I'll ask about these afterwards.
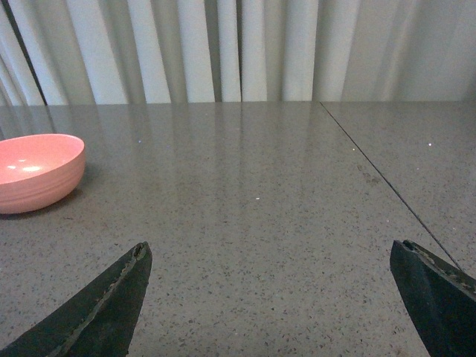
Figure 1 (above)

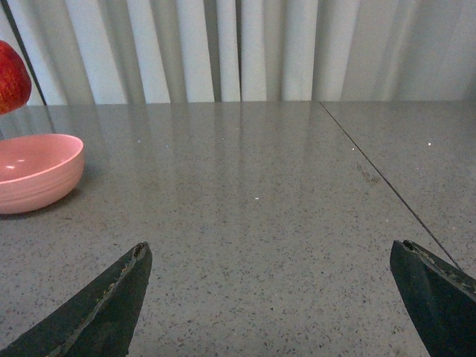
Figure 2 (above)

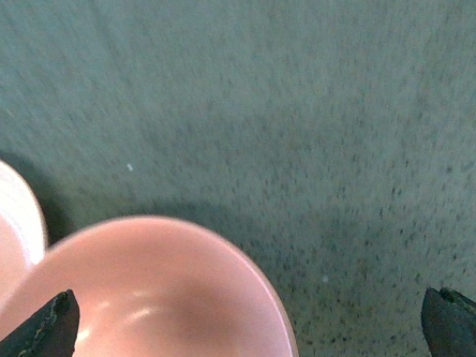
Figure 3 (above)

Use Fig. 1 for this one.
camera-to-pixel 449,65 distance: 70 cm
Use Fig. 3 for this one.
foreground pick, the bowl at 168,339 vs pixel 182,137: The bowl at 168,339
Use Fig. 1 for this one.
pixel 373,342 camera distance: 20 cm
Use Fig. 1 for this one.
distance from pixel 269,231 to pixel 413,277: 22 cm
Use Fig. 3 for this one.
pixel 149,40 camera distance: 34 cm
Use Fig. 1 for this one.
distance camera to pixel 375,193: 37 cm
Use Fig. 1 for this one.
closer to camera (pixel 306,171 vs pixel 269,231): Pixel 269,231
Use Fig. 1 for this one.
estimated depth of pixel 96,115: 64 cm
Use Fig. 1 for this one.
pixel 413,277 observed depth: 9 cm
